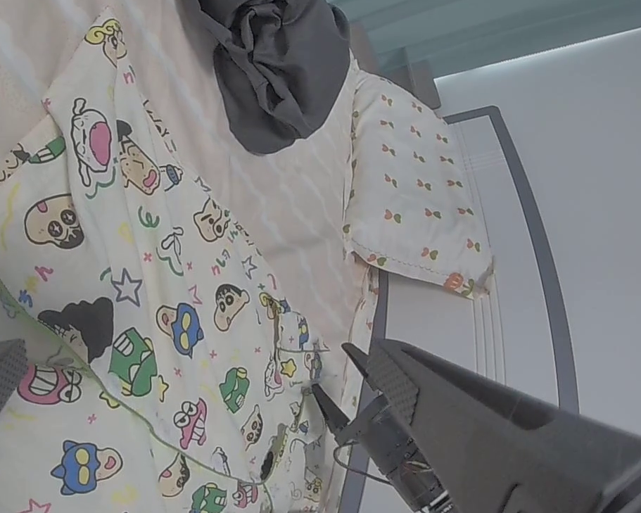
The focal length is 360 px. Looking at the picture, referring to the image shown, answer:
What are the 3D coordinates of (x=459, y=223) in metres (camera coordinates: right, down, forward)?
(0.344, -0.070, 0.927)

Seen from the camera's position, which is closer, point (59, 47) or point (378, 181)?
point (59, 47)

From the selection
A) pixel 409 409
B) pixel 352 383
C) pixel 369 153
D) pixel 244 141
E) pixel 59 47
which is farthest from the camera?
pixel 369 153

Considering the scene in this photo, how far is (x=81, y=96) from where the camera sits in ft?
0.67

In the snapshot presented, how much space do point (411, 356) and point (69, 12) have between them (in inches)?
12.42

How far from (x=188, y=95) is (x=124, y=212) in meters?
0.17

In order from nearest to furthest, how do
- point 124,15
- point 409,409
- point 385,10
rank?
point 409,409, point 124,15, point 385,10

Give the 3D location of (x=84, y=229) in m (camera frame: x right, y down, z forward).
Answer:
(-0.156, -0.012, 0.212)

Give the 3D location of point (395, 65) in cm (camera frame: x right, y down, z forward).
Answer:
(36.2, -79.2, 147.4)

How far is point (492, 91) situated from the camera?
136.4cm

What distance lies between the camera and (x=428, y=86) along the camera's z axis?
140.5 cm

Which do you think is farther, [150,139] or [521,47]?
[521,47]

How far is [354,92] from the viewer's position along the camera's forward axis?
1057mm

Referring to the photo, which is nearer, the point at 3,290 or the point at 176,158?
the point at 3,290

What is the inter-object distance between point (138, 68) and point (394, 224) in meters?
0.66

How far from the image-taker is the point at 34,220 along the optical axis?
17.6cm

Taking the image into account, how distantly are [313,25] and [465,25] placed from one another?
1.38m

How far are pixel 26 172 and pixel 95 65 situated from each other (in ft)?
0.36

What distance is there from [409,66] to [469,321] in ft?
3.39

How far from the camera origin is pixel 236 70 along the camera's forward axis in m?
0.39

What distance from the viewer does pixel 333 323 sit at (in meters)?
0.68

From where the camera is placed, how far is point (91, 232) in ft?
0.71

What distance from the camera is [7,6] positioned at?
144 millimetres
